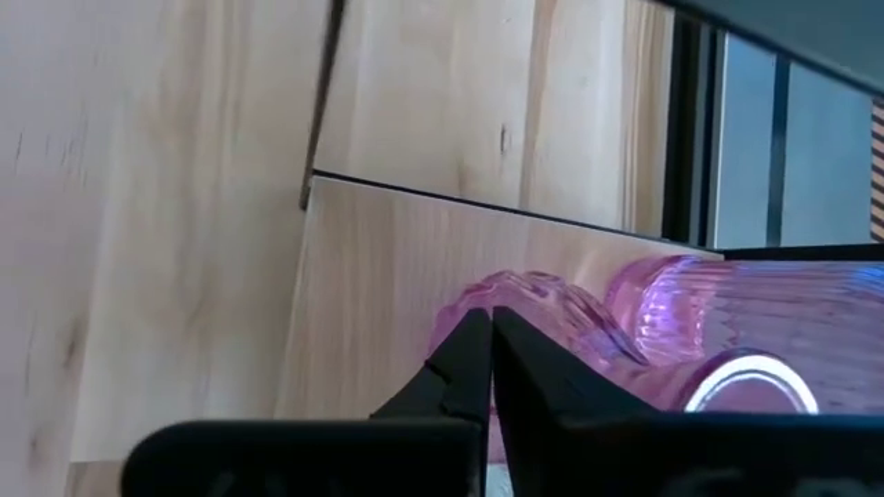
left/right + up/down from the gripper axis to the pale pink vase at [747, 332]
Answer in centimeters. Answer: Aligning the claw with the pale pink vase at [747, 332] in the tool frame takes 10 cm to the right and 3 cm down.
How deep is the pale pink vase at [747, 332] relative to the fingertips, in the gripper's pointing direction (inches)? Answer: The pale pink vase at [747, 332] is 2 in ahead.
